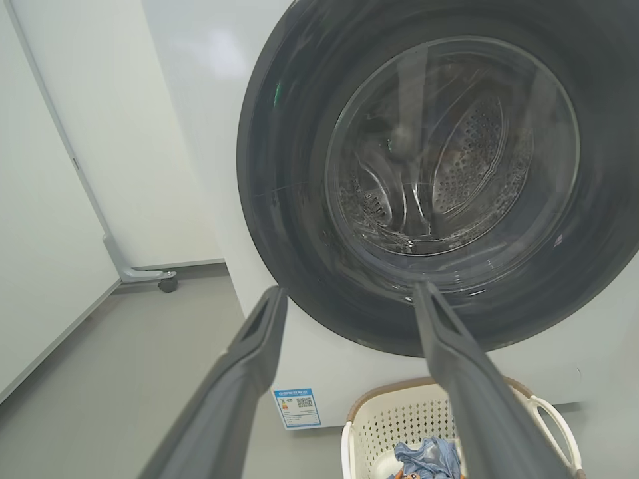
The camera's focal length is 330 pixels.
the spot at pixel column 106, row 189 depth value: 1.028 meters
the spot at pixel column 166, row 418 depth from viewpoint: 0.663 meters
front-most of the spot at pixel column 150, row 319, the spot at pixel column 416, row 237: the spot at pixel column 416, row 237
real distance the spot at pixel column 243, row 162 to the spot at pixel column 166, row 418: 0.587 meters
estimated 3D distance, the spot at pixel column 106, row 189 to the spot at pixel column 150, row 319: 0.409 meters
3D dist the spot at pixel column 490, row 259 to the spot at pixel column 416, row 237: 0.107 meters
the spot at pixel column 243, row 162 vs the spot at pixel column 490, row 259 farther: the spot at pixel column 490, row 259
